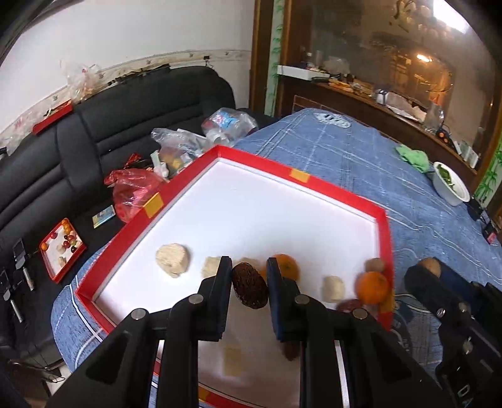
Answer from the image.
<question>How wide is the dark brown wrinkled fruit near (249,287) from the gripper's point of view (millimetres)?</question>
<answer>18 millimetres</answer>
<question>Is the dark brown wrinkled fruit near (249,287) or is the black sofa near (125,106) the farther one from the camera?</question>
<answer>The black sofa</answer>
<question>The small brown round fruit near (374,265) is how far from the camera (millimetres)?</question>
<answer>161 millimetres</answer>
<question>What depth would a depth sensor at the camera report for the red-rimmed white tray near (341,192) (millimetres)?</question>
<answer>220 millimetres</answer>
